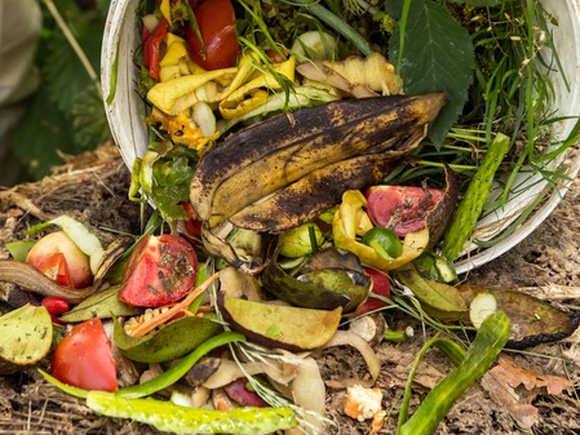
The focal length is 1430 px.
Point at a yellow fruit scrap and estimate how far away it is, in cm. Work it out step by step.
Pixel: (255, 91)
Opposite edges: (221, 114), (295, 63)
Apparent span = √((295 - 221)² + (114 - 63)²) = 90 px
Physical span ≈ 5.6 cm
Depth = focal length × physical span / apparent span = 1430 × 5.6 / 90 = 89.0 cm
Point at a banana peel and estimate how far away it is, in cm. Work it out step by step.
Pixel: (306, 155)
Opposite edges: (190, 199), (446, 98)
Apparent span = √((446 - 190)² + (199 - 98)²) = 275 px
Physical span ≈ 16.9 cm
Depth = focal length × physical span / apparent span = 1430 × 16.9 / 275 = 87.9 cm
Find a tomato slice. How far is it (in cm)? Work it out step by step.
Pixel: (159, 271)
Opposite edges: (122, 301), (190, 244)
Apparent span = √((190 - 122)² + (301 - 244)²) = 89 px
Physical span ≈ 5.3 cm
Depth = focal length × physical span / apparent span = 1430 × 5.3 / 89 = 85.2 cm
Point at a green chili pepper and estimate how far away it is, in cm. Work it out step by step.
Pixel: (193, 417)
Opposite edges: (87, 404), (293, 425)
Apparent span = √((293 - 87)² + (425 - 404)²) = 207 px
Physical span ≈ 11.4 cm
Depth = focal length × physical span / apparent span = 1430 × 11.4 / 207 = 78.8 cm
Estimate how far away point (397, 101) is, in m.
0.876
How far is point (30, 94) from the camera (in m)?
1.197
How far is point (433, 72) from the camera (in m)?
0.878
